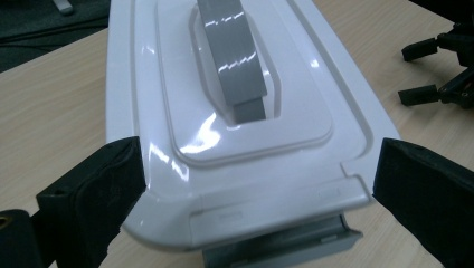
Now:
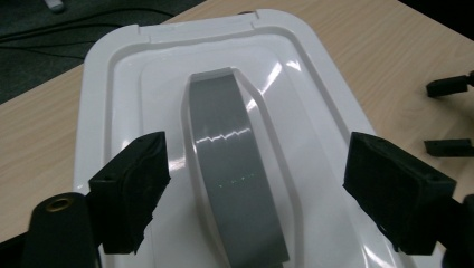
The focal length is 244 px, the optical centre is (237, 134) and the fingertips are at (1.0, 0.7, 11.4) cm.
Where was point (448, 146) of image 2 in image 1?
[417, 92]
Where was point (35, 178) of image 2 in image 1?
[60, 116]
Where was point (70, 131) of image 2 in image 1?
[95, 79]
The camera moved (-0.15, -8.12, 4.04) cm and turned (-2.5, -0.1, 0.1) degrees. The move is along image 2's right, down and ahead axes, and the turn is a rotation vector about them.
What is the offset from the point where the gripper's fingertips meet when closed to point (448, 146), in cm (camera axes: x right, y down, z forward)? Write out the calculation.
In image 1: (417, 92)
Lens distortion: small
With the camera's turn undone = (417, 92) rotated by (2.5, 0.1, -0.1) degrees = (419, 81)
Disparity in y = 81 - 146 = -65 px
Pixels from centre = 81 - 134 = -53 px
Depth = (focal length * move down - pixels from centre * move ahead) / disparity = (244 * (-8.12) - (-53) * 4.04) / (-65) = (-1981.28 - (-214.12)) / (-65) = -1767.16 / (-65) = 27.2 cm
Right of the camera ≈ 23.9 cm
Down from the camera ≈ 1.4 cm
From the fingertips = (right, down, depth) - fingertips = (23.9, 1.4, 27.2) - (1.0, 0.7, 11.4) = (22.9, 0.7, 15.8) cm
Between the fingers? no
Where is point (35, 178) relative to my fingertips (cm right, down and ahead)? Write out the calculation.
In image 1: (60, 116)
Lens distortion: small
With the camera's turn undone = (60, 116) rotated by (2.5, 0.1, -0.1) degrees = (60, 106)
Disparity in y = 106 - 178 = -72 px
Pixels from centre = 106 - 134 = -28 px
Depth = (focal length * move down - pixels from centre * move ahead) / disparity = (244 * (-8.12) - (-28) * 4.04) / (-72) = (-1981.28 - (-113.12)) / (-72) = -1868.16 / (-72) = 25.9 cm
Right of the camera ≈ -21.7 cm
Down from the camera ≈ 4.7 cm
From the fingertips = (right, down, depth) - fingertips = (-21.7, 4.7, 25.9) - (1.0, 0.7, 11.4) = (-22.7, 4.0, 14.5) cm
Between the fingers? no
